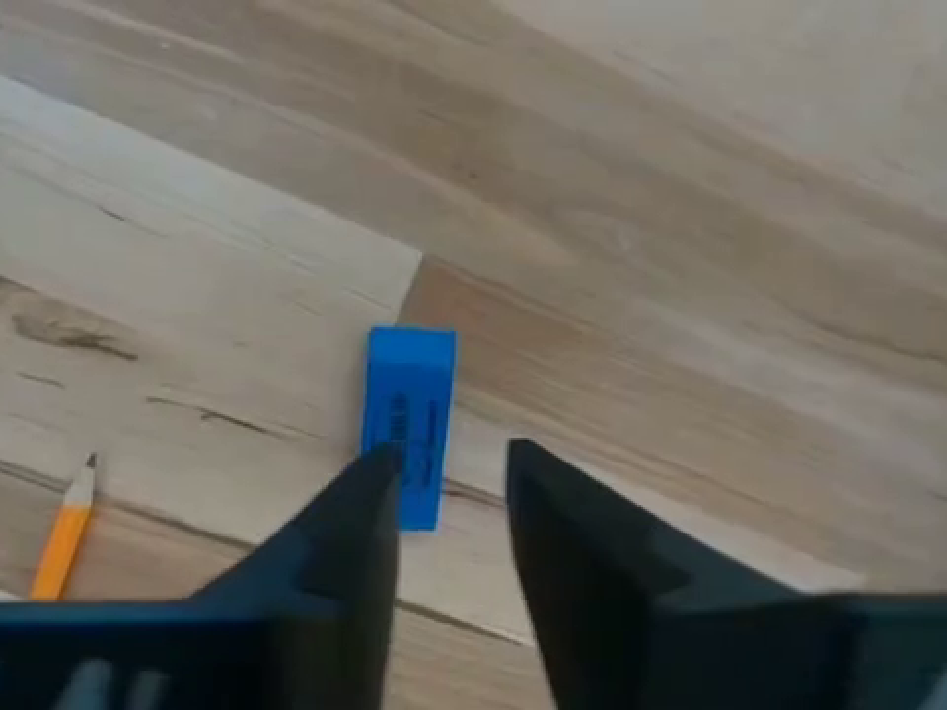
Check whether the blue eraser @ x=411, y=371 sits less than 8 centimeters away from the jaw tips. Return a boolean. True
